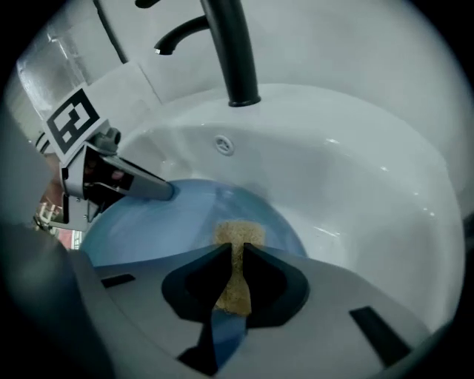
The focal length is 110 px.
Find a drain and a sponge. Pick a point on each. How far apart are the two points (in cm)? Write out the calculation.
Drain: pixel (224, 145), depth ≈ 13.6 cm
Sponge: pixel (242, 235), depth ≈ 12.1 cm
Offset across the image ≈ 11.0 cm
Depth offset = 13.6 − 12.1 = 1.5 cm
Straight-line distance = √(offset across the image² + depth offset²) = √(11.0² + 1.5²) = 11.1 cm
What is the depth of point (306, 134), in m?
0.081
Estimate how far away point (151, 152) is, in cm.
24.5
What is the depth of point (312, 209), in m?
0.120
